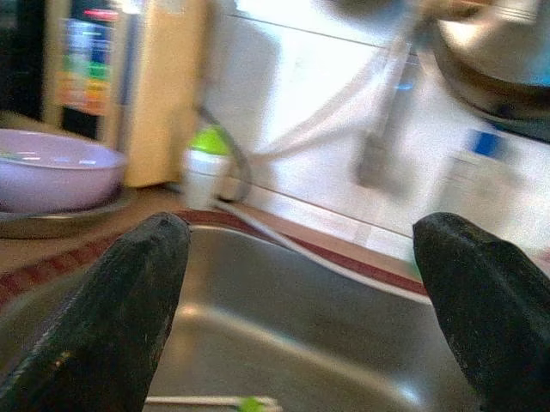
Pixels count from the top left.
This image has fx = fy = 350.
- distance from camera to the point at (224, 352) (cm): 45.1
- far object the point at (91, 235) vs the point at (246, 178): point at (246, 178)
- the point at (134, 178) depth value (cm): 43.6
